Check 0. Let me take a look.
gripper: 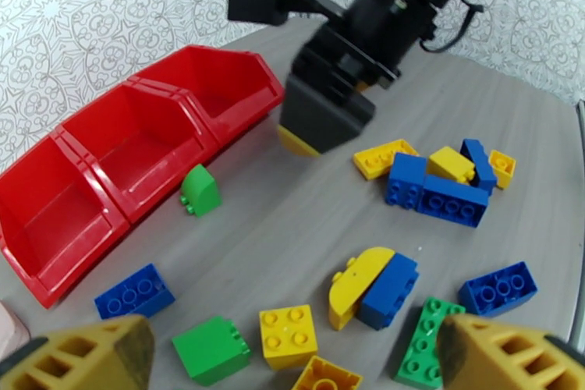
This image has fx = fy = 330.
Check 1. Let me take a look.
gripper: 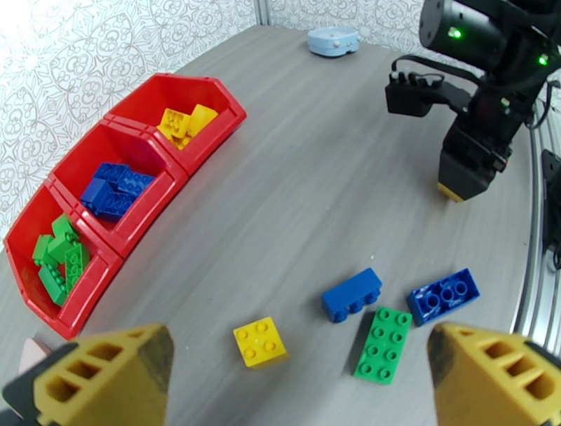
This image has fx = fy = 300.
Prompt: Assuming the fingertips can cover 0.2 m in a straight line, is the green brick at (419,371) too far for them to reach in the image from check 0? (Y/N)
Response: N

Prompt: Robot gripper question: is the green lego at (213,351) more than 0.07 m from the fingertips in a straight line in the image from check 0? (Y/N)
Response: Y

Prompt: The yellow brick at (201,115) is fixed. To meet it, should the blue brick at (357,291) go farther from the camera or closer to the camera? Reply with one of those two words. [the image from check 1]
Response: farther

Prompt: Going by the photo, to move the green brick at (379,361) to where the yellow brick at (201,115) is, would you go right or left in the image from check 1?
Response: left

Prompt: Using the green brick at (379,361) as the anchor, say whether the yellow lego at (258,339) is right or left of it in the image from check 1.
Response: left

